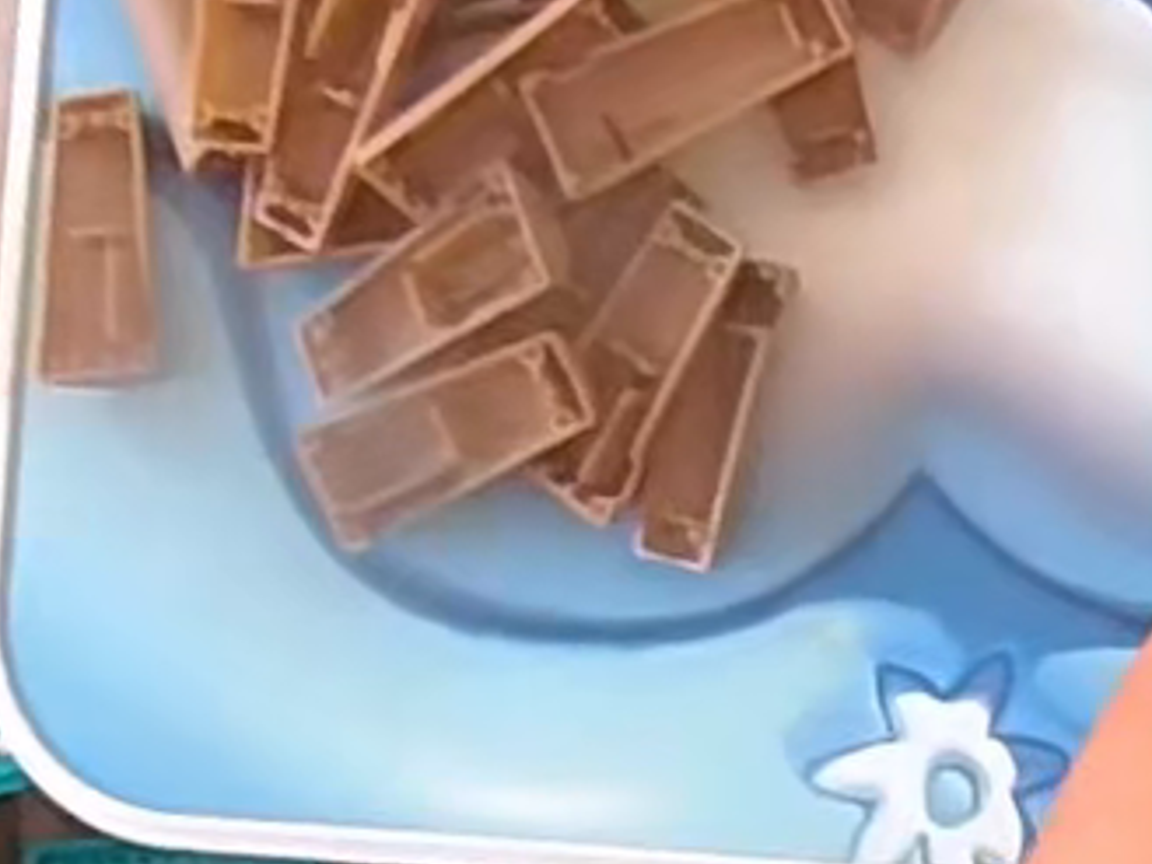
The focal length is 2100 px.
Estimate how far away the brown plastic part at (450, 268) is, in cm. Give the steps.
Endpoints: (309, 371), (557, 206)
True size ≈ 4.8 cm
Size in pixels = √((557 − 309)² + (371 − 206)²) = 298 px
Distance = focal length × true size ÷ size in pixels = 2100 × 4.8 ÷ 298 = 33.8 cm
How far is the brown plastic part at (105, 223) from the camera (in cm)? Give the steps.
Endpoints: (97, 92), (97, 388)
True size ≈ 5.0 cm
Size in pixels = 388 − 92 = 296 px
Distance = focal length × true size ÷ size in pixels = 2100 × 5.0 ÷ 296 = 35.5 cm
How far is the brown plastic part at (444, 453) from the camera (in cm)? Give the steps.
Endpoints: (311, 494), (580, 371)
True size ≈ 4.7 cm
Size in pixels = √((580 − 311)² + (494 − 371)²) = 296 px
Distance = focal length × true size ÷ size in pixels = 2100 × 4.7 ÷ 296 = 33.3 cm
